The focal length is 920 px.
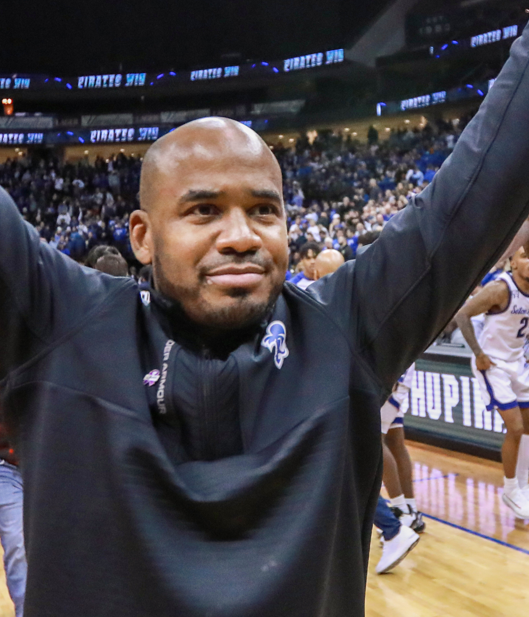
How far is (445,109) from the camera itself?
28142mm

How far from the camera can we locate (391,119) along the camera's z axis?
99.9 ft

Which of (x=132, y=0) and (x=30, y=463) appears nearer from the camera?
(x=30, y=463)

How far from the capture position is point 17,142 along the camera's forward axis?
32.1 metres

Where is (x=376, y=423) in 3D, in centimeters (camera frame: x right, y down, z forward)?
(16, 16, 132)

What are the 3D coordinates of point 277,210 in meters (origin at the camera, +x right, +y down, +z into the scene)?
(0.02, -0.14, 1.32)

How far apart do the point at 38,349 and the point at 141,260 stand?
0.80 ft

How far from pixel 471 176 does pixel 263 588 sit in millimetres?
630

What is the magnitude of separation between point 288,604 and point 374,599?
14.0 feet

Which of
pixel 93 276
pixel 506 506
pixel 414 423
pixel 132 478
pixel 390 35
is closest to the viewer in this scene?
pixel 132 478

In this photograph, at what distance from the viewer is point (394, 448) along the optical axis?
6.06 metres

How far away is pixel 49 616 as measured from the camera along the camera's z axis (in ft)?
3.81

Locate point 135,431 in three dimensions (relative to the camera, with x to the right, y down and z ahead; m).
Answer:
(-0.16, 0.15, 1.15)

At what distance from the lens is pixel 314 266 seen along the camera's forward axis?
19.9 feet

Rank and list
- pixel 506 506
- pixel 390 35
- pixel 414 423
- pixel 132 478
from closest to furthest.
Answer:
pixel 132 478
pixel 506 506
pixel 414 423
pixel 390 35

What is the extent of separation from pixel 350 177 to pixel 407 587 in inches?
857

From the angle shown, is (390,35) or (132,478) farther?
(390,35)

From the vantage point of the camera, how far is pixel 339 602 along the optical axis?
1274mm

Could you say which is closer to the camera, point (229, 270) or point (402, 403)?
point (229, 270)

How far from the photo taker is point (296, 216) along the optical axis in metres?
23.5

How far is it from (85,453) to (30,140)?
107 feet

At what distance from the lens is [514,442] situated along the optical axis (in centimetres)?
693

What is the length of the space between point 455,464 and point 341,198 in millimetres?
17532
